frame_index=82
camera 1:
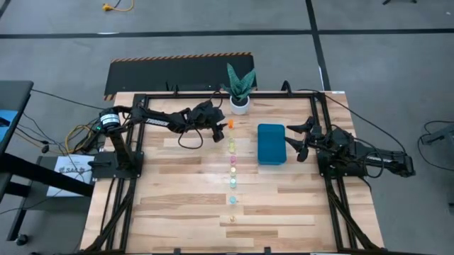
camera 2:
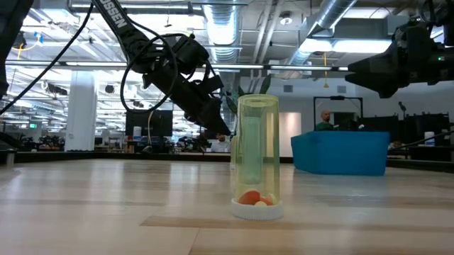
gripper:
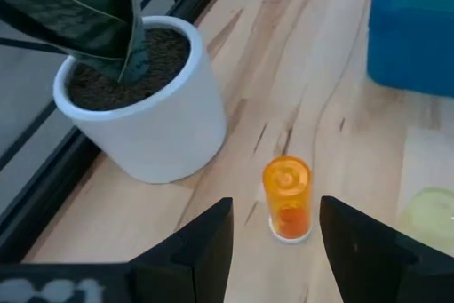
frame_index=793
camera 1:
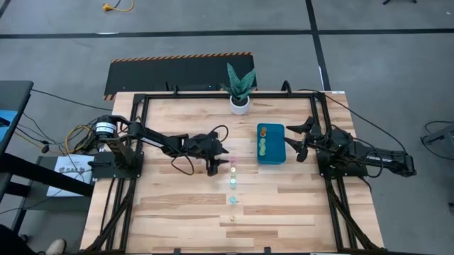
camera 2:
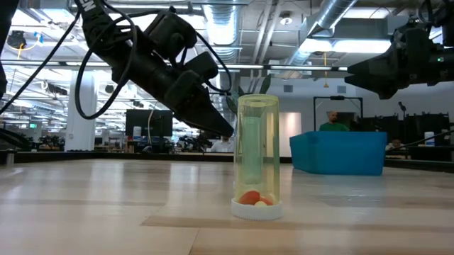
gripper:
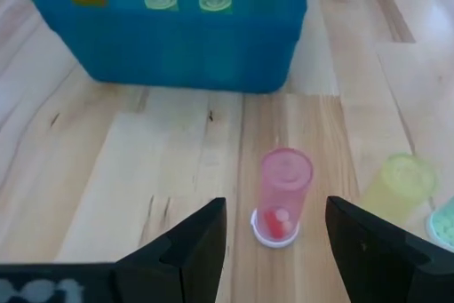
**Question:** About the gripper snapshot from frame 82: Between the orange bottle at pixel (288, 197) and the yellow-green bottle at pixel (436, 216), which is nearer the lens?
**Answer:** Pretty sure it's the orange bottle.

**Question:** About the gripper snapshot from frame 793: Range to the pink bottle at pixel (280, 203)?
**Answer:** 0.131 m or so.

